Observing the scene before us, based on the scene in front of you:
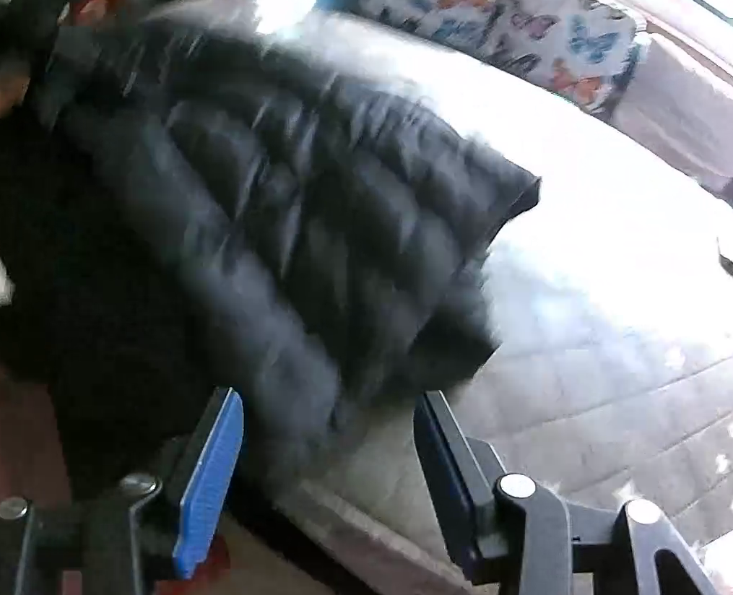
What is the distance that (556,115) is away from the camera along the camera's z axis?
630 millimetres

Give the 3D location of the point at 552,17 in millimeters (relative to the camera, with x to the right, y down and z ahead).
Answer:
(806, -1136, 1469)

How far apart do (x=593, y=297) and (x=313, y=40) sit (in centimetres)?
60.2

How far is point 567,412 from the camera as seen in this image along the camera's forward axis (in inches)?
12.06

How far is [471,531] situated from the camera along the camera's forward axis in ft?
0.233

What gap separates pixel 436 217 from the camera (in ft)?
0.846

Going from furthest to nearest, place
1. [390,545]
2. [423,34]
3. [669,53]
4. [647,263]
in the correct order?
1. [423,34]
2. [669,53]
3. [647,263]
4. [390,545]

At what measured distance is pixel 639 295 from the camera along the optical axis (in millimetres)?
403

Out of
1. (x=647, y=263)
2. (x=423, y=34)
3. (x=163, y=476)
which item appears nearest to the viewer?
(x=163, y=476)

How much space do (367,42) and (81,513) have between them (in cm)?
79.5

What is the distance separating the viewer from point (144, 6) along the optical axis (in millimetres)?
2371

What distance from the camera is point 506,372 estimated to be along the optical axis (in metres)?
0.320

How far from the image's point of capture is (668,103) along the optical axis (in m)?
1.389

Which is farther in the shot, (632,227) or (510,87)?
(510,87)

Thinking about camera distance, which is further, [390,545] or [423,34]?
[423,34]

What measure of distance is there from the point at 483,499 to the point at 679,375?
15.46 inches

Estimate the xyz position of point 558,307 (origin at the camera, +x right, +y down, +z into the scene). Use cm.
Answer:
(17.1, 1.0, 37.1)

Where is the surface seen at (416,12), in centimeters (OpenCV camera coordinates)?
(25.3, -126.5, 169.9)

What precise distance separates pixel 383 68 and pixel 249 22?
0.303 m

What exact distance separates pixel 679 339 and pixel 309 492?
1.266 ft

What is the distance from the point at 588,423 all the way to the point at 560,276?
0.486 ft

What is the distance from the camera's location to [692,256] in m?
0.475

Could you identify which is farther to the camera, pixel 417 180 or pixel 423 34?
pixel 423 34
